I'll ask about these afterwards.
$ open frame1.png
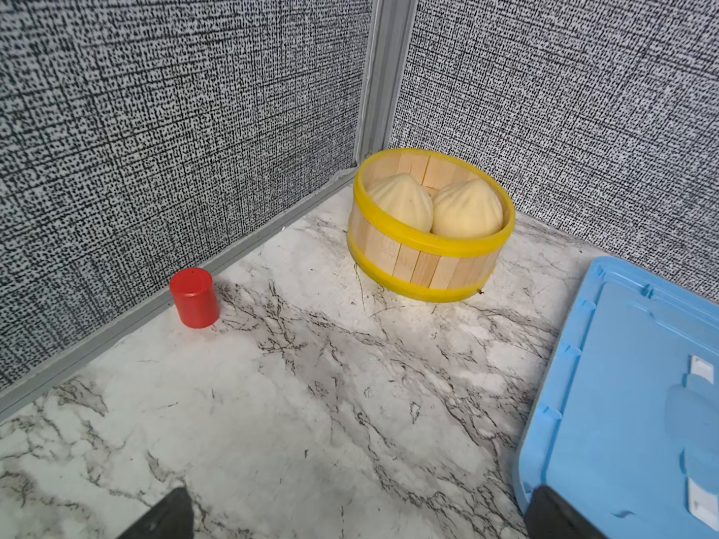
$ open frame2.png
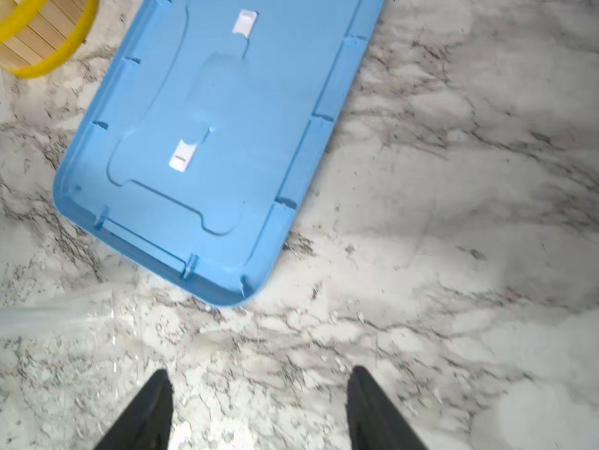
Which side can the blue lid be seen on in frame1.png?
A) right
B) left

A

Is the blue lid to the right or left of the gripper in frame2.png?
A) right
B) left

B

